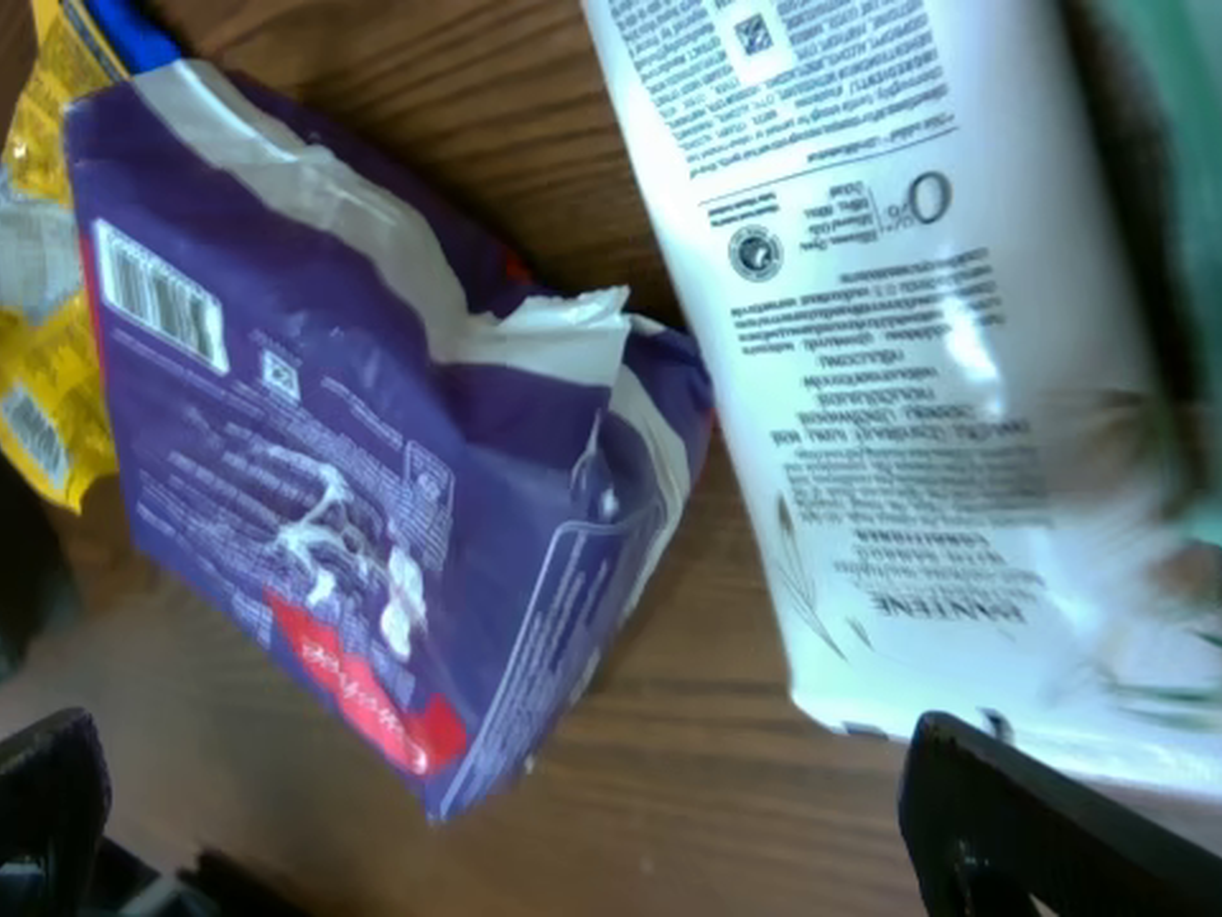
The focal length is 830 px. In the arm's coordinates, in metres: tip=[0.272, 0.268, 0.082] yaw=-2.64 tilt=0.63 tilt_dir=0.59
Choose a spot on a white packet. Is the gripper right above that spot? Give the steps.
White packet: at (877, 205)
Where the gripper would land: (733, 508)
Error right in the image ≈ 0.015 m
Error up in the image ≈ 0.054 m
Image right, in the arm's axes = (cos(yaw), sin(yaw)) = (cos(-2.64), sin(-2.64)) = (-0.877, -0.481)
Image up, in the arm's axes = (-sin(yaw), cos(yaw)) = (0.481, -0.877)
Move = error right × image right + error up × image up = 0.015 × (-0.877, -0.481) + 0.054 × (0.481, -0.877) = (0.013, -0.055) m
Goal = tip + move = (0.272, 0.268) + (0.013, -0.055) = (0.285, 0.213) m
Length of the move = √(0.013² + (-0.055)²) = 0.057 m
Lined up (within 0.02 m)? 0.057 ≥ 0.02, so no
